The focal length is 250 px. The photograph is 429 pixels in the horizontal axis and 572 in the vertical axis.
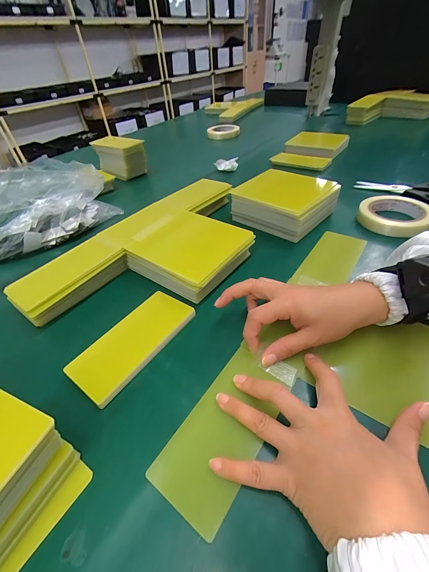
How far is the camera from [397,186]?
0.518 meters

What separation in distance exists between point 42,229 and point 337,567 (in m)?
0.558

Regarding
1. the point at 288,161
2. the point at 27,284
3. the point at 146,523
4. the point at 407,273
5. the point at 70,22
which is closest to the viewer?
the point at 146,523

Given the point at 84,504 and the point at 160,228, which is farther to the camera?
the point at 160,228

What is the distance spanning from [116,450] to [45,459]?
5.4 centimetres

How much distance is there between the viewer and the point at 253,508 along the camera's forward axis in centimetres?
18.3

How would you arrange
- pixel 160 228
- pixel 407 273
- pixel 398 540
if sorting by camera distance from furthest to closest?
1. pixel 160 228
2. pixel 407 273
3. pixel 398 540

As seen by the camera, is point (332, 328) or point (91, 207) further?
point (91, 207)

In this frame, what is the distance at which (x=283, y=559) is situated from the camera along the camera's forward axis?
0.166m

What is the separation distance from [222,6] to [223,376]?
2.792 m

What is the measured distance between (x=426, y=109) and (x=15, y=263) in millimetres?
1292

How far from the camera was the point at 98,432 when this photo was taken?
22.9cm

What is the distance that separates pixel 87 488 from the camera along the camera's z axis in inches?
7.88

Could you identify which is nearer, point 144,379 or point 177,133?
point 144,379

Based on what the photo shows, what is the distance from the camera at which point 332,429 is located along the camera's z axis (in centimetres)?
18.6

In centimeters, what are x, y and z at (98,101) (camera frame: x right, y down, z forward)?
(-98.9, -157.4, 217.7)

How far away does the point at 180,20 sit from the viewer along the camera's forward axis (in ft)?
6.670

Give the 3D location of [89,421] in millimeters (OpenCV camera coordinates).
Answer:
(-115, 125, 236)

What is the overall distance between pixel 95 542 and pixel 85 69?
2.852 meters

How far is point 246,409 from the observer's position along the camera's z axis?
22.3 centimetres

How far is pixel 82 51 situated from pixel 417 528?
9.460 feet

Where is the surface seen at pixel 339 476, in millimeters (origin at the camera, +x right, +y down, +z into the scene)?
(79, 120, 161)

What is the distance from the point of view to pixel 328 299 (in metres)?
0.252
